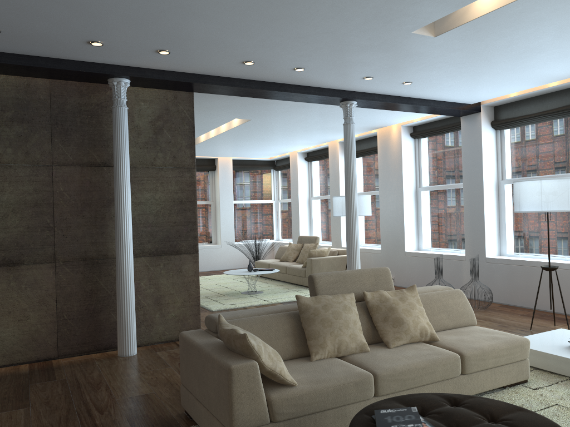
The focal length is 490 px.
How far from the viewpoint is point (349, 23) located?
13.5 ft

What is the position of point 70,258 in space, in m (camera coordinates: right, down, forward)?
(-2.25, 0.47, 5.17)

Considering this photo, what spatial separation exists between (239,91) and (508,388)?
13.5 feet

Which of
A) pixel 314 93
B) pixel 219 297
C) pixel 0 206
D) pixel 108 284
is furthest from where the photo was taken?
pixel 219 297

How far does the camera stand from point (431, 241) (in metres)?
8.95

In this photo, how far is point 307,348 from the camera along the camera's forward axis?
11.7ft

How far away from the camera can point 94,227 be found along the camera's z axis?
5.29 meters

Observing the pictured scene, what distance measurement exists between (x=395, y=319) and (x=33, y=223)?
3.68 meters

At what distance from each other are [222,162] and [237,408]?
10.8 metres

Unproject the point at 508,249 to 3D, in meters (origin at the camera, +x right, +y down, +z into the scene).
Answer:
(3.41, 0.55, 7.54)

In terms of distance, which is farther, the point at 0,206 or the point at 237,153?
the point at 237,153

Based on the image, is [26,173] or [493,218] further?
[493,218]

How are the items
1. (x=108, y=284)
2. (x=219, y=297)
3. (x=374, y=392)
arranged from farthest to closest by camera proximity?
(x=219, y=297) > (x=108, y=284) > (x=374, y=392)

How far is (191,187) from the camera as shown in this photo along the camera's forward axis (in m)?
5.80

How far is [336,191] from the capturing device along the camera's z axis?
11.0 m

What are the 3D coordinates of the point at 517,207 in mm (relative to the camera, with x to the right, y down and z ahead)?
(2664, -73, 5645)

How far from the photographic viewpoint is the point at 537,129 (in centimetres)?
711

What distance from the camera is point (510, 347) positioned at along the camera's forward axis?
3805 millimetres

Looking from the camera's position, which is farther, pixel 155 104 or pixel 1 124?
pixel 155 104

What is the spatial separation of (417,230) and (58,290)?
251 inches

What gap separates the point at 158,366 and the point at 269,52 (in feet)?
10.5

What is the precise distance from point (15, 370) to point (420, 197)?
275 inches

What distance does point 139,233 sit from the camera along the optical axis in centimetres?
551
